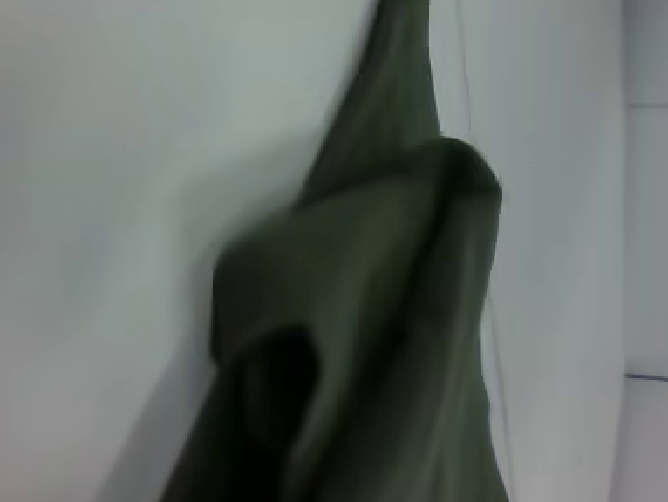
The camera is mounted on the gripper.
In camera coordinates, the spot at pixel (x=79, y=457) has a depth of 18.3 cm.
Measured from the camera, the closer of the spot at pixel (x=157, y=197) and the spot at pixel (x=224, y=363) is the spot at pixel (x=157, y=197).
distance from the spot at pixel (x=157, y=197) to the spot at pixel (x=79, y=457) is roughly 5.1 cm
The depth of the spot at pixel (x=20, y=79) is 15.8 cm.
